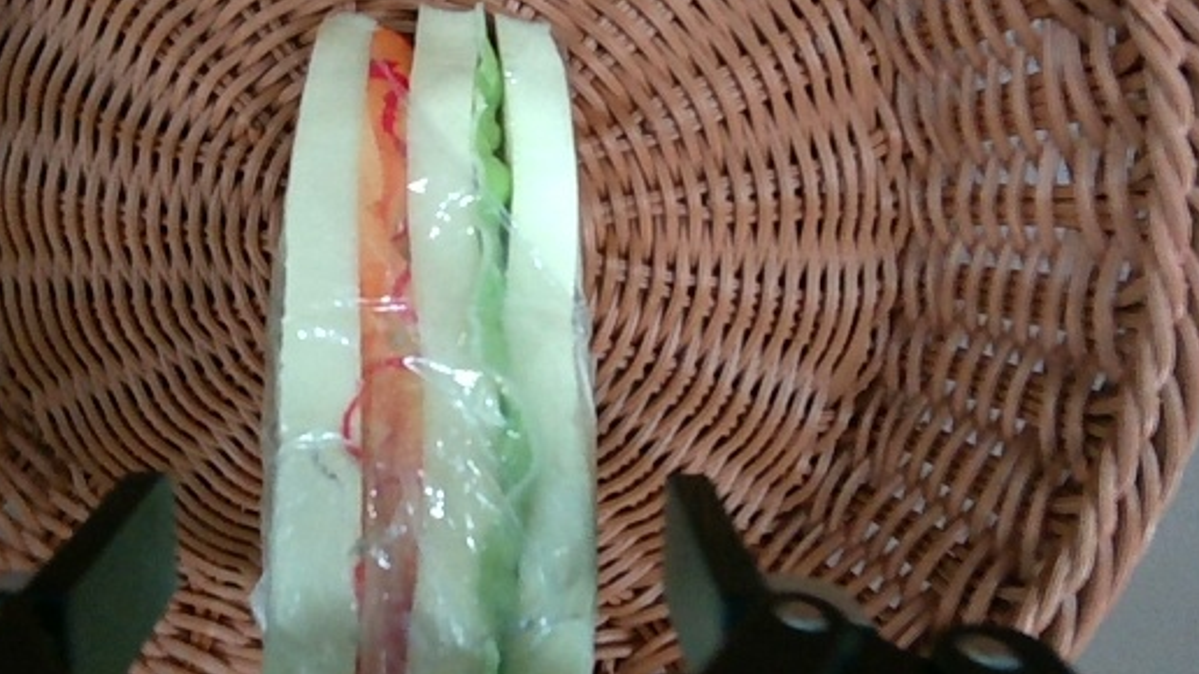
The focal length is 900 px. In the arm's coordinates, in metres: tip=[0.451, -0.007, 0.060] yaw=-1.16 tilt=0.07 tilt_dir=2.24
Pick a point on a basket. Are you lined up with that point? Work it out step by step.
Basket: at (858, 103)
Going straight down, the gripper lands at: (425, 496)
Offset right in the image ≈ 0.088 m
Offset up in the image ≈ 0.067 m
Image right, in the arm's axes = (cos(yaw), sin(yaw)) = (cos(-1.16), sin(-1.16)) = (0.399, -0.917)
Image up, in the arm's axes = (-sin(yaw), cos(yaw)) = (0.917, 0.399)
Move = offset right × image right + offset up × image up = 0.088 × (0.399, -0.917) + 0.067 × (0.917, 0.399) = (0.097, -0.054) m
New position = tip + move = (0.451, -0.007) + (0.097, -0.054) = (0.548, -0.061) m
Distance to move = √(0.097² + (-0.054)²) = 0.111 m
Lined up (within 0.02 m)? 0.111 ≥ 0.02, so no
